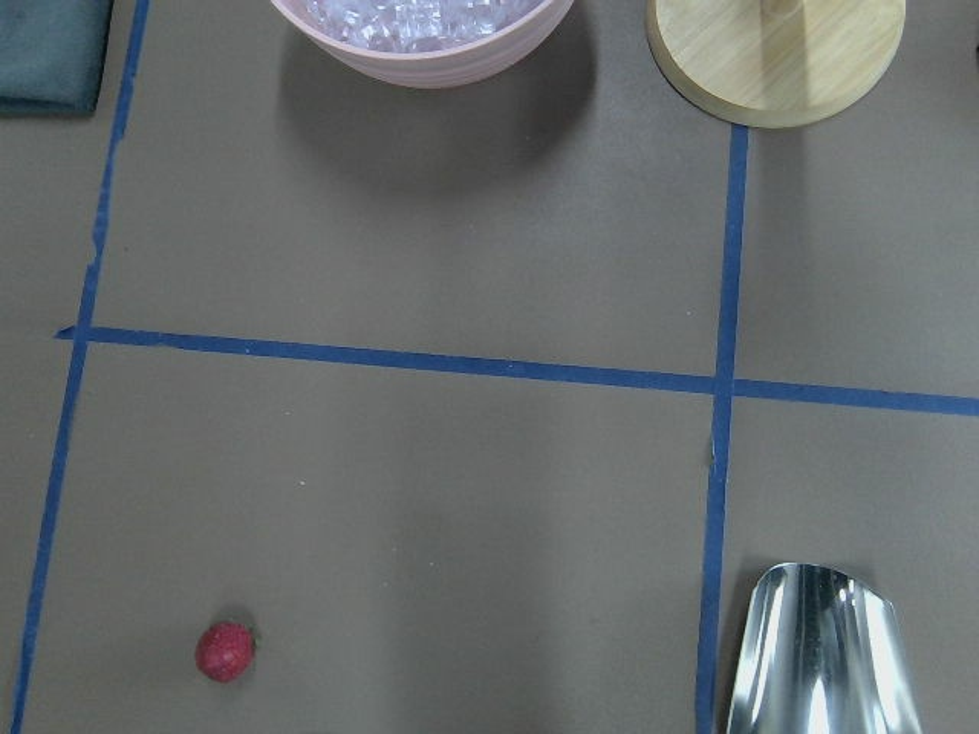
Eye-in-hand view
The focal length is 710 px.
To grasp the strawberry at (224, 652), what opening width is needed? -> 3.2 centimeters, roughly.
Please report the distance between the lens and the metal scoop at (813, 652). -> Close to 36.7 centimeters.
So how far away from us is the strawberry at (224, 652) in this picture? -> Around 38.9 centimeters.
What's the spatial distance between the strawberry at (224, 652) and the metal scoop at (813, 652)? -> About 31.5 centimeters, straight-line.
